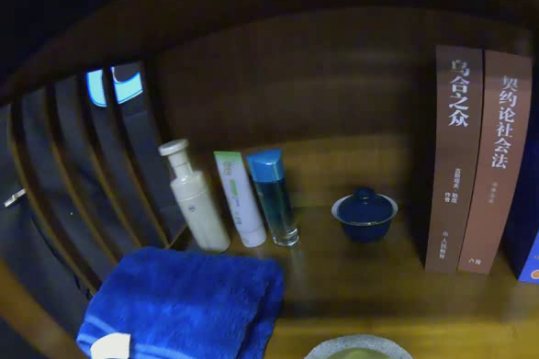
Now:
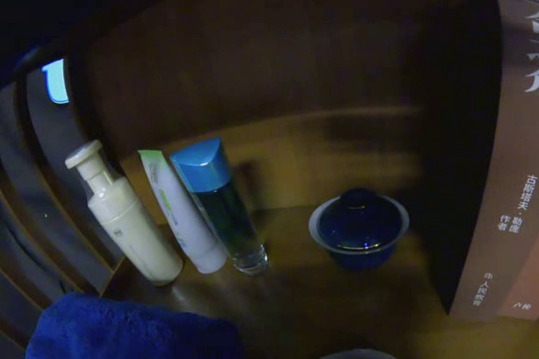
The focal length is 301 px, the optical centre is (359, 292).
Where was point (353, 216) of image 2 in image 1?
[361, 203]
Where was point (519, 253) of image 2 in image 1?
[461, 218]
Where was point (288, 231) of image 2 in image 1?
[313, 221]
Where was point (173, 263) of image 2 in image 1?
[225, 238]
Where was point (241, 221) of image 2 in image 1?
[280, 213]
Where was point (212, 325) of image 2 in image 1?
[269, 263]
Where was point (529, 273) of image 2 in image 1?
[472, 233]
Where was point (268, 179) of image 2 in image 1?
[300, 185]
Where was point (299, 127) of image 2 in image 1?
[325, 147]
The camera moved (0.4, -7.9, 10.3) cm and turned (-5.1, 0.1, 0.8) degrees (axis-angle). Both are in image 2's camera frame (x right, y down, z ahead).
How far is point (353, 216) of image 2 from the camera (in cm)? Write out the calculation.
Match in image 1: (361, 203)
Lens distortion: too large to triangulate
Estimated depth ≈ 22.0 cm
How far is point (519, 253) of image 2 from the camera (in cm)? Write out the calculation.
Match in image 1: (461, 218)
Lens distortion: too large to triangulate
Estimated depth ≈ 15.1 cm
